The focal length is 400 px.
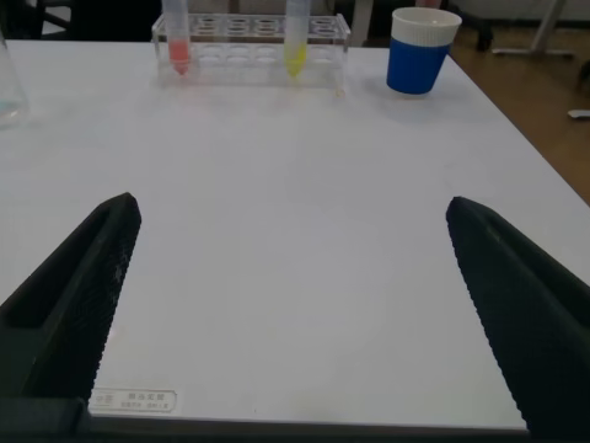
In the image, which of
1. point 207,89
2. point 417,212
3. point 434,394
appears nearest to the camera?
point 434,394

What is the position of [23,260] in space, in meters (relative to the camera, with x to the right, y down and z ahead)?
(-0.204, 0.029, 0.283)

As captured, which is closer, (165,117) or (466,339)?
(466,339)

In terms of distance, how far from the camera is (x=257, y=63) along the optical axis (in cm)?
51.1

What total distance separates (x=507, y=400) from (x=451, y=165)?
0.794ft

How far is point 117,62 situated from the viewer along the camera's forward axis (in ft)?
1.850

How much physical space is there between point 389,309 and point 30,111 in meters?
0.453

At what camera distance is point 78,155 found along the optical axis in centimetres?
38.7

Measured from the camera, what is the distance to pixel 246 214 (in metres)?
0.339

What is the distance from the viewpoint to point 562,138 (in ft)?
6.513

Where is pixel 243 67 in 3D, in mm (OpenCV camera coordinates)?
(-66, -198, 511)

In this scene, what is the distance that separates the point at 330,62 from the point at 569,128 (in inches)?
79.95

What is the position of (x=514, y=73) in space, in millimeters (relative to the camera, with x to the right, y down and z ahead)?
(1338, -908, 2548)

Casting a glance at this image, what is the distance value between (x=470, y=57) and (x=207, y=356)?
9.784 feet

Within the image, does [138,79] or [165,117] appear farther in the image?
[138,79]

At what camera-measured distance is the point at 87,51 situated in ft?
1.932

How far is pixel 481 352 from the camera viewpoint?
26.0 cm

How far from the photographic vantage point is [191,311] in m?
0.263

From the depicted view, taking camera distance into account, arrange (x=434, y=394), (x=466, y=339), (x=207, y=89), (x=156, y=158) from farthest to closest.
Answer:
1. (x=207, y=89)
2. (x=156, y=158)
3. (x=466, y=339)
4. (x=434, y=394)

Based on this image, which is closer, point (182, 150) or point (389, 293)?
point (389, 293)

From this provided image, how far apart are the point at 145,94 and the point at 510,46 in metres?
3.156

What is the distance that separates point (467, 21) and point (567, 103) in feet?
3.206

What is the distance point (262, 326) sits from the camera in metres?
0.260
